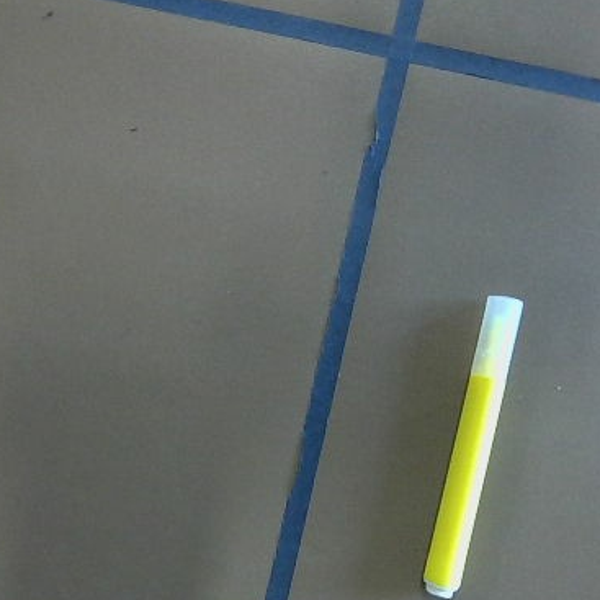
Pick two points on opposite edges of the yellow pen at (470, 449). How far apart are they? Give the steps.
True span ≈ 13.4 cm
Edges: (437, 598), (505, 296)
Span in pixels = √((505 − 437)² + (598 − 296)²) = 310 px
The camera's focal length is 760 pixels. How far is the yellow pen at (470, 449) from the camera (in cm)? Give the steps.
Distance = focal length × true span / span in pixels = 760 × 13.4 / 310 = 32.9 cm
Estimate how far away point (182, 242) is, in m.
0.341
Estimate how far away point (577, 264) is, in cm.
33.6
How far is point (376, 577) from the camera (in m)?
0.338
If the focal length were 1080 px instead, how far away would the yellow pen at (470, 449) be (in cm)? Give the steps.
Distance = focal length × true span / span in pixels = 1080 × 13.4 / 310 = 46.7 cm
